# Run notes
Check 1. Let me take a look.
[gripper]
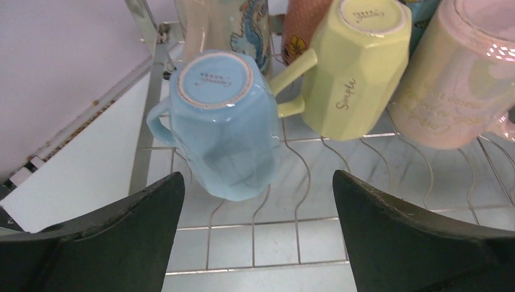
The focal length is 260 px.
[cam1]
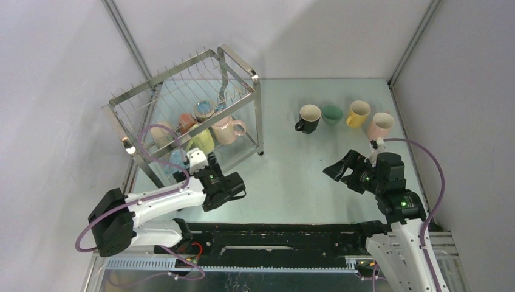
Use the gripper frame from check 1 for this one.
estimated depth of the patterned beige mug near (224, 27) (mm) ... 211
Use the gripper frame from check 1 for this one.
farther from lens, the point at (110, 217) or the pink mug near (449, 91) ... pink mug near (449, 91)
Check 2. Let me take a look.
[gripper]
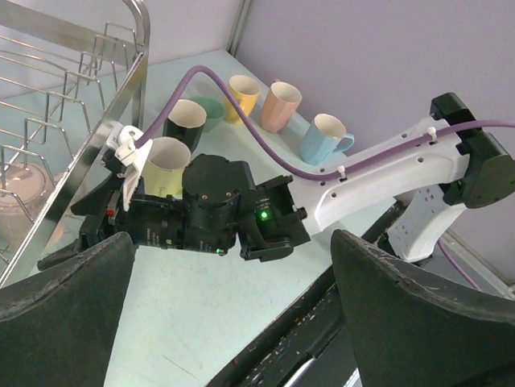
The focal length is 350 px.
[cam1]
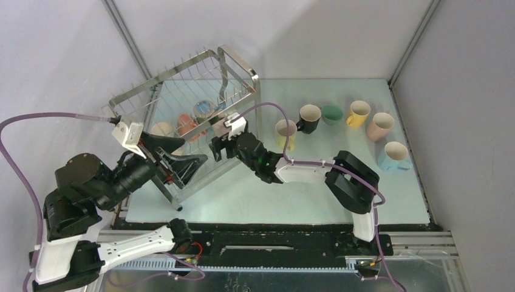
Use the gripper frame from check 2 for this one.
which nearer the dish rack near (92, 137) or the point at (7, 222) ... dish rack near (92, 137)
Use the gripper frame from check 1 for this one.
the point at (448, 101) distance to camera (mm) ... 205
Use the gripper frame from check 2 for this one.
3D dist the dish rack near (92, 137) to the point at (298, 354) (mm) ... 493
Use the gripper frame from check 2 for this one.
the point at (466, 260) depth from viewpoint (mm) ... 870
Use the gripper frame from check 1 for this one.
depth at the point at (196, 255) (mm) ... 218
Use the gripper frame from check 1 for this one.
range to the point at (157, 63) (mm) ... 306
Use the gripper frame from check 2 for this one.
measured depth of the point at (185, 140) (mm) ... 700
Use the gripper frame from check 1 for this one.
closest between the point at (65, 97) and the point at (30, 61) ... point at (30, 61)
